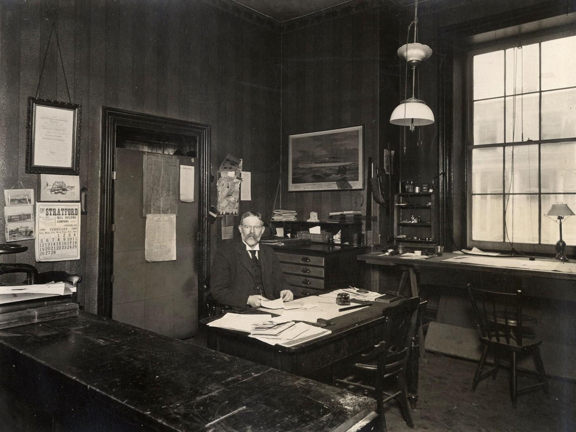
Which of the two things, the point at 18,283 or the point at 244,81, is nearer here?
the point at 18,283

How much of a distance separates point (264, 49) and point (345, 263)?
3.16m

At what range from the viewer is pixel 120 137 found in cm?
462

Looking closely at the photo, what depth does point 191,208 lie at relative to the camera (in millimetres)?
4848

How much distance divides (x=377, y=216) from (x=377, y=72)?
5.74ft

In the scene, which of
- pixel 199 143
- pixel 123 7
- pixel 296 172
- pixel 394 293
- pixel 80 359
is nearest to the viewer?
pixel 80 359

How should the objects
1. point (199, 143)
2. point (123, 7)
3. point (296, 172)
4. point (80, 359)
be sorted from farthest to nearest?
point (296, 172), point (199, 143), point (123, 7), point (80, 359)

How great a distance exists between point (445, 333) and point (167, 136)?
3.74 m

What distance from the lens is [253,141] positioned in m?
5.64

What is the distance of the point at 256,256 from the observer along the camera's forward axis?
3.53 meters

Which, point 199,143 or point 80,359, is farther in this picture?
point 199,143

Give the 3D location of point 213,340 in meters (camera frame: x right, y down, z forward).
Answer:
(-0.42, 0.70, 2.37)

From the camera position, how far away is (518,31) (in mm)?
4644

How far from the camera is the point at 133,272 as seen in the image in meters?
4.28

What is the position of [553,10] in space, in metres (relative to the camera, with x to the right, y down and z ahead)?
(2.71, -2.09, 4.26)

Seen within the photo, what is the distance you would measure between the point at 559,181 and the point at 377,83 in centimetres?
228

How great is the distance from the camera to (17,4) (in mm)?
3385

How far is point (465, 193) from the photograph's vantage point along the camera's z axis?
16.5ft

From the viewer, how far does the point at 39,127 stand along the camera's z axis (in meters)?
3.51

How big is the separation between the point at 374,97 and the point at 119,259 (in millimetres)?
3477

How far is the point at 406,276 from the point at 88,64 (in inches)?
150

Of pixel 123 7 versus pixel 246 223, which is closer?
pixel 246 223

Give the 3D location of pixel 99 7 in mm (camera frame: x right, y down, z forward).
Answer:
(-1767, -1959, 3926)
